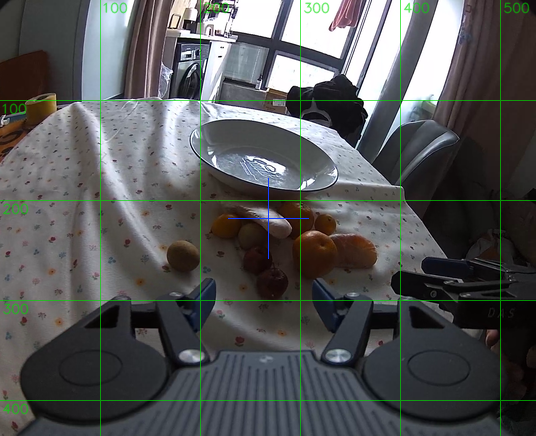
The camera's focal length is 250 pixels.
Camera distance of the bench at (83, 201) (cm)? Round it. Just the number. 21
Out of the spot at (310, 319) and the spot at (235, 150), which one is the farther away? spot at (235, 150)
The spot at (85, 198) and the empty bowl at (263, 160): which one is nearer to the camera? spot at (85, 198)
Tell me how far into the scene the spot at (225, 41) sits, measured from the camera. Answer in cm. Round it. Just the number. 204
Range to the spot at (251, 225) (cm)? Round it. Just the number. 23
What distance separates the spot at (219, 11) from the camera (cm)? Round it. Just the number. 196
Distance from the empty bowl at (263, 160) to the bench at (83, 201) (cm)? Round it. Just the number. 25
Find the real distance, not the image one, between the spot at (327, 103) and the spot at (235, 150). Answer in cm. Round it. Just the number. 104
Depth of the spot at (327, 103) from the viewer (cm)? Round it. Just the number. 118
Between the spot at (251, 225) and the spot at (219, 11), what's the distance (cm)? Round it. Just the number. 293
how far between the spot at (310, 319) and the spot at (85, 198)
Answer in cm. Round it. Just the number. 25
